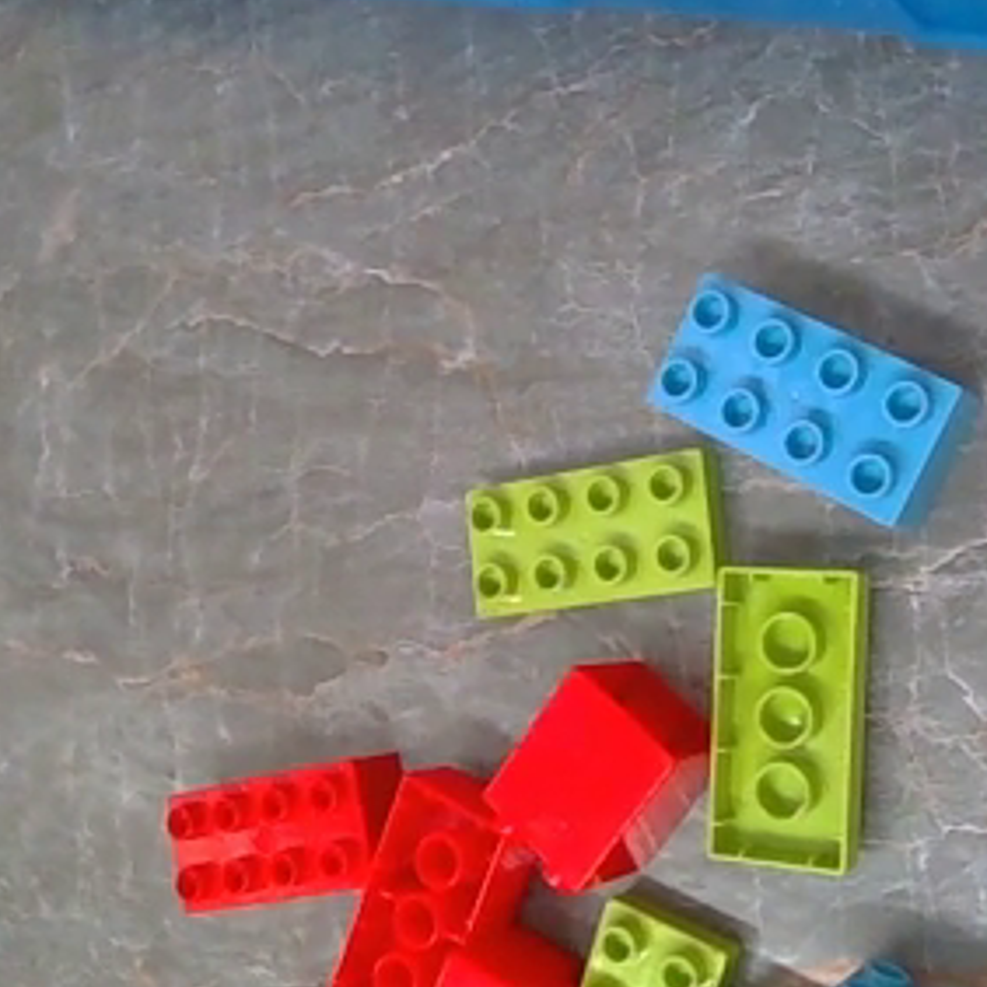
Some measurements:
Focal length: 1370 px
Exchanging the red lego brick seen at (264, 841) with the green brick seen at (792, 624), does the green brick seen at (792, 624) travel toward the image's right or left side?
left
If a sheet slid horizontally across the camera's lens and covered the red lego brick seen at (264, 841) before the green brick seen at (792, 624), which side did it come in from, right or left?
left
